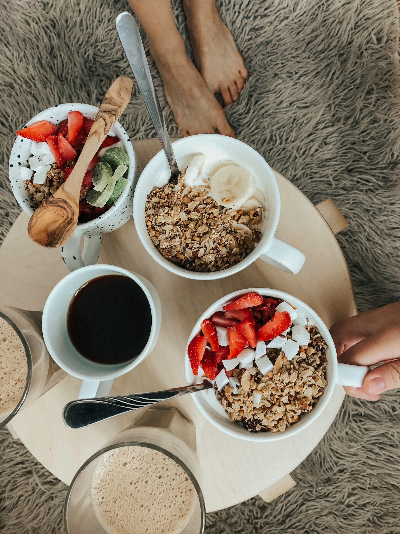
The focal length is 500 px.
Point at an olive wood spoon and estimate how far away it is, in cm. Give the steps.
Position in the image: (67, 196)
Endpoints: (42, 245), (127, 77)
Apparent span = √((127 − 42)² + (245 − 77)²) = 188 px
Real span ≈ 15.6 cm
Distance from the camera = focal length × real span ÷ apparent span = 500 × 15.6 ÷ 188 = 41.5 cm
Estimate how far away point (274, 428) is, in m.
0.440
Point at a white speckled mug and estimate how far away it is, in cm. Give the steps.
Position in the image: (101, 220)
Endpoints: (48, 108), (98, 257)
Apparent span = √((98 − 48)² + (257 − 108)²) = 157 px
Real span ≈ 14.4 cm
Distance from the camera = focal length × real span ÷ apparent span = 500 × 14.4 ÷ 157 = 45.9 cm
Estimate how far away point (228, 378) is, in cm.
45.3
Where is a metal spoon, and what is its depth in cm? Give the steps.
Position in the image: (145, 83)
Endpoints: (121, 13), (176, 181)
Apparent span = √((176 − 121)² + (181 − 13)²) = 177 px
Real span ≈ 13.9 cm
Distance from the camera = focal length × real span ÷ apparent span = 500 × 13.9 ÷ 177 = 39.3 cm
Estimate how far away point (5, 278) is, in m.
0.521
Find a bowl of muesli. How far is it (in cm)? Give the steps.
Position in the image: (264, 364)
Endpoints: (188, 340), (359, 385)
Apparent span = √((359 − 188)² + (385 − 340)²) = 177 px
Real span ≈ 15.6 cm
Distance from the camera = focal length × real span ÷ apparent span = 500 × 15.6 ÷ 177 = 44.1 cm
